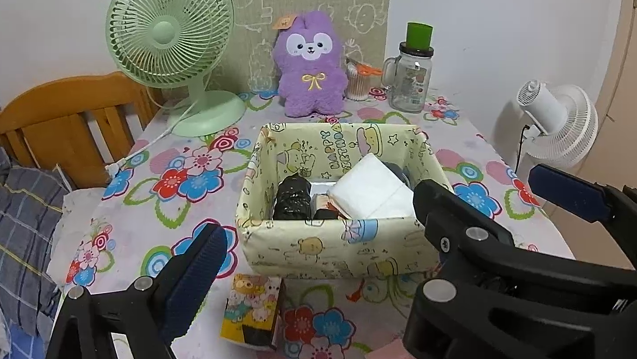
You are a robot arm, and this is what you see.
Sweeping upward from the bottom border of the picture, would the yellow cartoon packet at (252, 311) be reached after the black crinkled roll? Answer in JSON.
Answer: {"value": "no"}
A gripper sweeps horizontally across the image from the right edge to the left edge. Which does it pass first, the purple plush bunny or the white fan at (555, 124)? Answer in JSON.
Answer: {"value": "the white fan"}
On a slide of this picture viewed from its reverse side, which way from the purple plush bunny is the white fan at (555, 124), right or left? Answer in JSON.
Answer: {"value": "left"}
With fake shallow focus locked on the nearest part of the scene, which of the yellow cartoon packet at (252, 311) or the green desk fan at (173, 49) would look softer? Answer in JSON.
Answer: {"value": "the green desk fan"}
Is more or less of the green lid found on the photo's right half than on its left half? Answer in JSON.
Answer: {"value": "more"}
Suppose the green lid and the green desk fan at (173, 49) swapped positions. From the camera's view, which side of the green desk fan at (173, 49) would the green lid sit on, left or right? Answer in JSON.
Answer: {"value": "left"}
